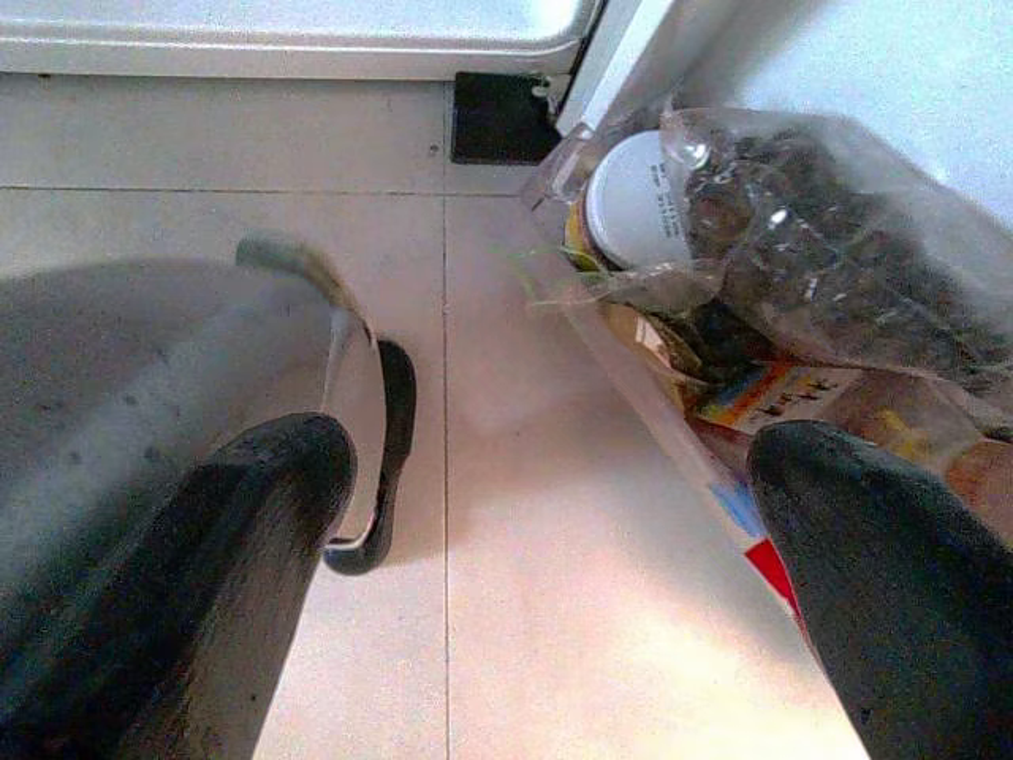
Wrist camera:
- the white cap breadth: 4.4 cm
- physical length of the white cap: 6.5 cm
